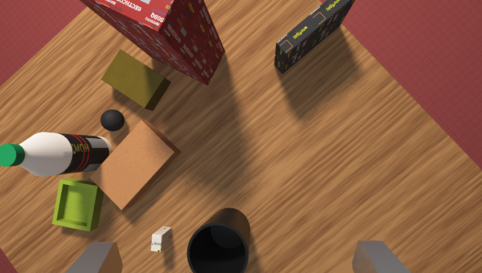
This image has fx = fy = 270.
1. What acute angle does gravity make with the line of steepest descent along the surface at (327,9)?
90 deg.
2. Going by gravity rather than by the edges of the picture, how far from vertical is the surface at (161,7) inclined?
90 deg.
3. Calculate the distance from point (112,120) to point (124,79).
8.0cm.
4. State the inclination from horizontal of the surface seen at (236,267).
88 deg.
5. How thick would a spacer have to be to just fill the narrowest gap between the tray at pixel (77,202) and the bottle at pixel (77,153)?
2.5cm.
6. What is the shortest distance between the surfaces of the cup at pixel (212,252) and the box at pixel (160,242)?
7.1cm.
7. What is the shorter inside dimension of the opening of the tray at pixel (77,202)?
6.4cm.
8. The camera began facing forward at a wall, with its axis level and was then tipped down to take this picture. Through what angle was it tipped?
84 deg.
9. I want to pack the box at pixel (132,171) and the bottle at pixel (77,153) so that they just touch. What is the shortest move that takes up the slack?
0.5cm.
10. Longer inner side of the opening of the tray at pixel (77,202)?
7.2cm.
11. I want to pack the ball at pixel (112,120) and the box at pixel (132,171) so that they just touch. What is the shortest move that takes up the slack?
2.9cm.
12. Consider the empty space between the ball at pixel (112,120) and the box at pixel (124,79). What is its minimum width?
3.5cm.
